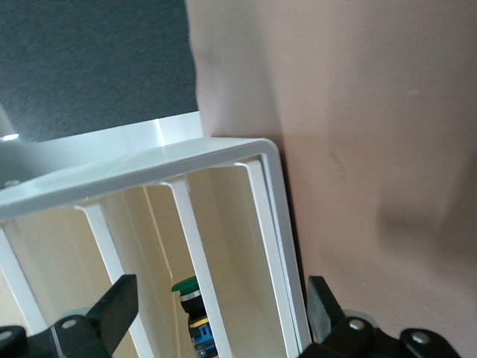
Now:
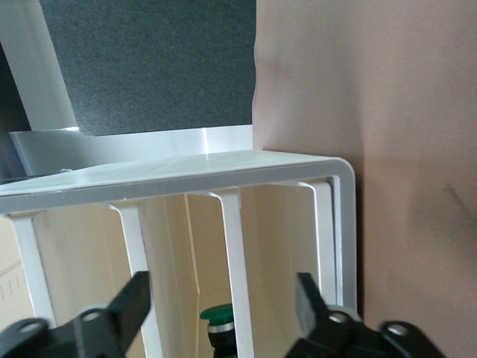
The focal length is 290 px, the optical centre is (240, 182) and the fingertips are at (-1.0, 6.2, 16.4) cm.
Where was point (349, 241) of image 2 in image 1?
[282, 207]
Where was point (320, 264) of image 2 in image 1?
[263, 232]
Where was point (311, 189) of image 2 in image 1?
[245, 167]
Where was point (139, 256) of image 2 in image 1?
[108, 247]
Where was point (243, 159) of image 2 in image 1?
[188, 149]
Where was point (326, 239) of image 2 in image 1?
[264, 208]
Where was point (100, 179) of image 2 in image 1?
[59, 184]
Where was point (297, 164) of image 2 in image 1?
[231, 148]
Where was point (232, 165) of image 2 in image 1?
[178, 155]
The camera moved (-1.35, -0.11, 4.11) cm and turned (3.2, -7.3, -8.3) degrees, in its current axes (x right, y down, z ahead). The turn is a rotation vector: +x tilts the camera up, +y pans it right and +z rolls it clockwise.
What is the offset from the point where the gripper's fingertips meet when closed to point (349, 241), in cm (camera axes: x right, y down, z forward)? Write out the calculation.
Match in image 1: (282, 207)
Lens distortion: small
Without the rotation = (282, 207) rotated by (-3.2, 7.3, 8.3) degrees = (316, 233)
Disparity in x = 316 - 349 = -33 px
Pixels from centre = 316 - 240 = 76 px
Depth = (focal length * move right - pixels from centre * move ahead) / disparity = (290 * (-1.35) - 76 * 4.11) / (-33) = (-391.5 - 312.36) / (-33) = -703.86 / (-33) = 21.3 cm
Right of the camera = (x - centre x) * depth / focal length = (349 - 240) * 21.3 / 290 = 8.0 cm
Down from the camera = (y - centre y) * depth / focal length = (241 - 182) * 21.3 / 290 = 4.3 cm
From the fingertips = (right, down, depth) - fingertips = (8.0, 4.3, 21.3) - (-1.0, 6.2, 16.4) = (9.0, -1.9, 4.9) cm
Between the fingers? no
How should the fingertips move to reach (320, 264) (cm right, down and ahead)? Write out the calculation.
Match in image 1: (263, 232)
Lens distortion: small
Without the rotation = (263, 232) rotated by (-3.2, 7.3, 8.3) degrees = (292, 255)
Disparity in x = 292 - 320 = -28 px
Pixels from centre = 292 - 240 = 52 px
Depth = (focal length * move right - pixels from centre * move ahead) / disparity = (290 * (-1.35) - 52 * 4.11) / (-28) = (-391.5 - 213.72) / (-28) = -605.22 / (-28) = 21.6 cm
Right of the camera = (x - centre x) * depth / focal length = (320 - 240) * 21.6 / 290 = 6.0 cm
Down from the camera = (y - centre y) * depth / focal length = (264 - 182) * 21.6 / 290 = 6.1 cm
From the fingertips = (right, down, depth) - fingertips = (6.0, 6.1, 21.6) - (-1.0, 6.2, 16.4) = (7.0, -0.1, 5.2) cm
Between the fingers? no
